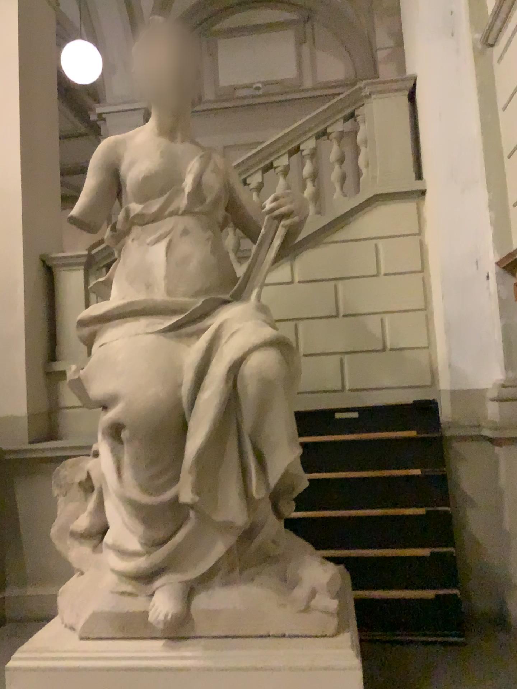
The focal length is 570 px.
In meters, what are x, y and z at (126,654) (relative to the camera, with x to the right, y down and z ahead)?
(-0.58, 1.41, 2.56)

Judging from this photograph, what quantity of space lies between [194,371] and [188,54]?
5.89 feet

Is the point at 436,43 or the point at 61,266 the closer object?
the point at 436,43

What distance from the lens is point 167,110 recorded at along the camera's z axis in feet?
10.4

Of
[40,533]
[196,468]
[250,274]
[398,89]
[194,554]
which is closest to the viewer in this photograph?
[196,468]

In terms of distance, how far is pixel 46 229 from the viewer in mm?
4973

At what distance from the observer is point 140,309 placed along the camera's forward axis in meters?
2.89

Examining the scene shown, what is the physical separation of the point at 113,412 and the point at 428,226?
9.31 feet

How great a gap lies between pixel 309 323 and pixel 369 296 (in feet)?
1.68

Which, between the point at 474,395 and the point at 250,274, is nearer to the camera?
the point at 250,274

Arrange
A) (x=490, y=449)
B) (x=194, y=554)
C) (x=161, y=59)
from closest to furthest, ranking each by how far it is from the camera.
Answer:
(x=194, y=554) < (x=161, y=59) < (x=490, y=449)

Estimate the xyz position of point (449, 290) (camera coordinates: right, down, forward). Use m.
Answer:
(1.42, -0.34, 4.23)

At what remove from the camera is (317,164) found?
4820mm

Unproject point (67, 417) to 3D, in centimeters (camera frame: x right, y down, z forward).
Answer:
(-158, 67, 478)

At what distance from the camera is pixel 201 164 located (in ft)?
10.5

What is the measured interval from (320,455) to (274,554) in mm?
1263

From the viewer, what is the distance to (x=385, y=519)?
3.87 meters

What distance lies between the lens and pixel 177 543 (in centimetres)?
257

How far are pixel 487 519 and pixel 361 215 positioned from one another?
2456mm

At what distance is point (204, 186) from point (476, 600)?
10.7 ft

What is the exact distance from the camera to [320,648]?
253 cm

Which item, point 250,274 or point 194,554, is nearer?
point 194,554

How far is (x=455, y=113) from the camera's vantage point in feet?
13.8
